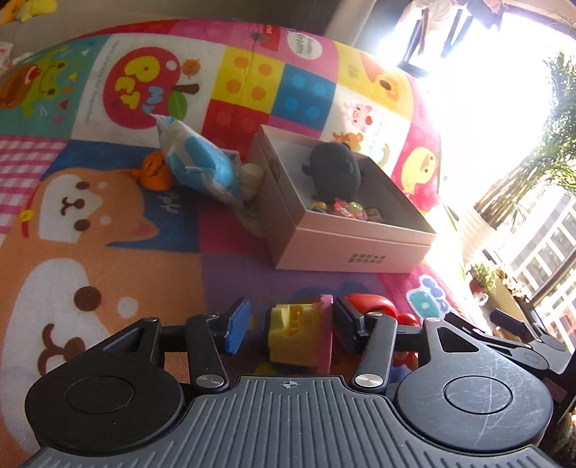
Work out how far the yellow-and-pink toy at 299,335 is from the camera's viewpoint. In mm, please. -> 142 millimetres
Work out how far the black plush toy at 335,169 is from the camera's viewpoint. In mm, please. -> 341 millimetres
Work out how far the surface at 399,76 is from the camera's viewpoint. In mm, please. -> 481 millimetres
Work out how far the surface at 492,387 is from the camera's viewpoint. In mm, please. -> 47 millimetres
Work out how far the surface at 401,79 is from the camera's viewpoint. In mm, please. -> 481 millimetres
